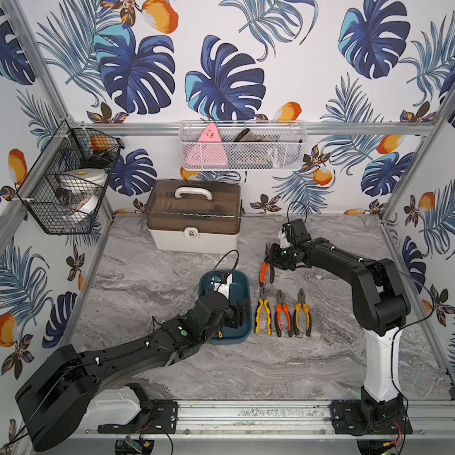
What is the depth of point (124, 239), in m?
1.16
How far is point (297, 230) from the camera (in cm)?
83.6
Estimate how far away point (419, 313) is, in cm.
98.2
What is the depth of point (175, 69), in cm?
82.7
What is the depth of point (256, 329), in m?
0.91
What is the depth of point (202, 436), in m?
0.74
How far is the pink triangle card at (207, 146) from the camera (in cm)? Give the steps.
Real span ≈ 12.1 cm
Endpoints: (207, 126), (207, 166)
Span in the image = 166 - 126 = 40 px
Focal length ≈ 290 px
Depth = focal length · real span / span in the image = 290 · 12.1 / 40 = 87.7 cm
